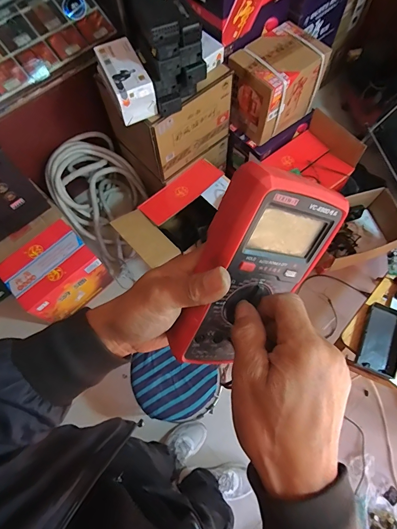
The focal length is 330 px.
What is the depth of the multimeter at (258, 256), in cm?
28.3
